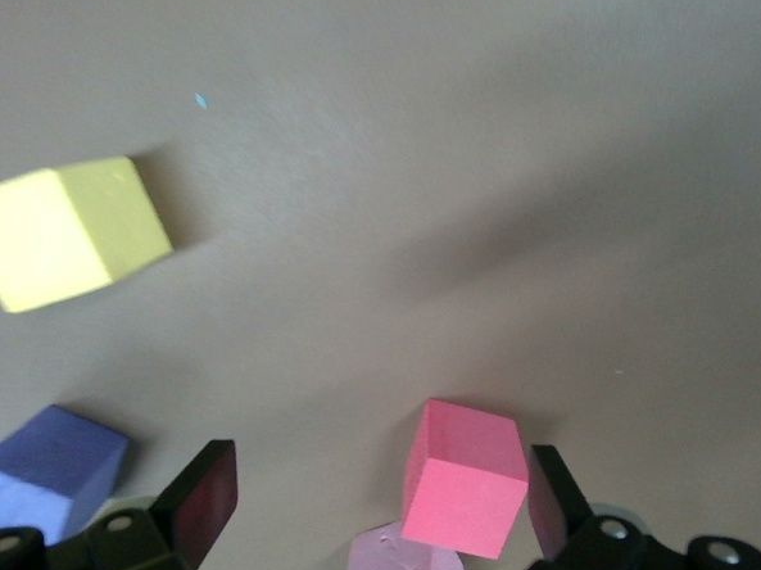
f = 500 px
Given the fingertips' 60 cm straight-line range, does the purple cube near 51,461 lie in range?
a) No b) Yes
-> b)
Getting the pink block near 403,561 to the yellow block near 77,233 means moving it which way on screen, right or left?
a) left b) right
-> a)
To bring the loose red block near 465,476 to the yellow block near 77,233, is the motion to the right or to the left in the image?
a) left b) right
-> a)
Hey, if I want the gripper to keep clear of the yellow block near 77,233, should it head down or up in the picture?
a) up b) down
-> b)
